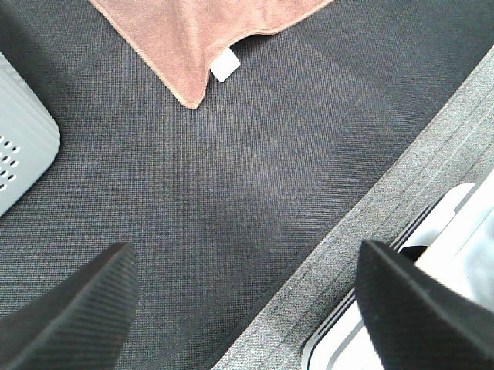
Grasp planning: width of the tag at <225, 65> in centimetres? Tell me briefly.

Around 2.9 cm, I'd say.

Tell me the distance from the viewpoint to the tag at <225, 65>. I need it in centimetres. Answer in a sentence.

It's about 37.6 cm away.

